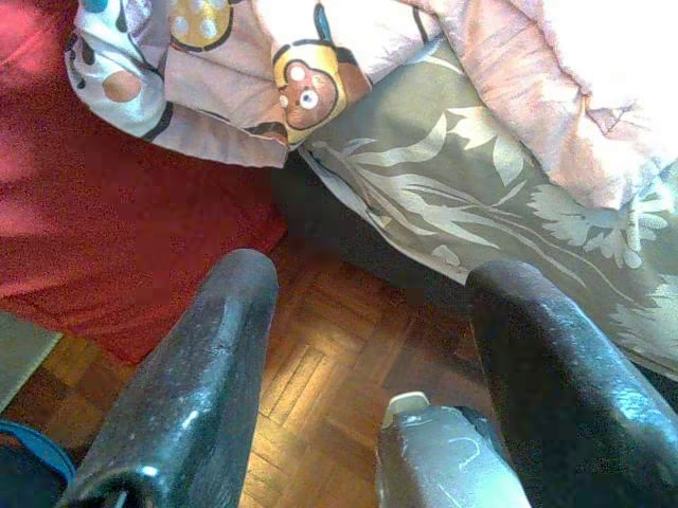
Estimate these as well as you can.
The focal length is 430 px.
[request] Which one is farther, camera-wise: pixel (389, 113) or the wooden floor @ (328, 359)?
[reply] wooden floor @ (328, 359)
[request] Given 30 inches, is pixel (524, 138) nearer the camera than that?
[reply] yes
[request] Please tell me the depth of pixel (372, 87) as seen from the camera. (Unit: inches)
[reply] 13.5
[request] In this picture, how far from the camera is pixel (589, 386)? (Unit: inches)
[reply] 2.4
[request] What's nearer the camera in this picture, pixel (109, 387) or pixel (636, 275)?
[reply] pixel (636, 275)
[request] Estimate the distance from the camera to pixel (138, 129). (Unit: inches)
[reply] 15.9
[request] how far is the wooden floor @ (328, 359) from pixel (636, 275) in real life
(Unit: inches)
[reply] 17.8
